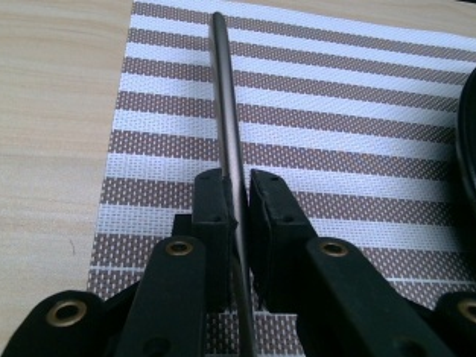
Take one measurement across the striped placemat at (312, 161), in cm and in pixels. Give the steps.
Actual span ~ 15.5 cm
Opposite edges: (110, 145), (454, 173)
Apparent span = sqrt((454 - 110)**2 + (173 - 145)**2) = 345 px
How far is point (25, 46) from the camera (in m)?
0.153
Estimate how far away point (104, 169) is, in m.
0.127
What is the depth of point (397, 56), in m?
0.192
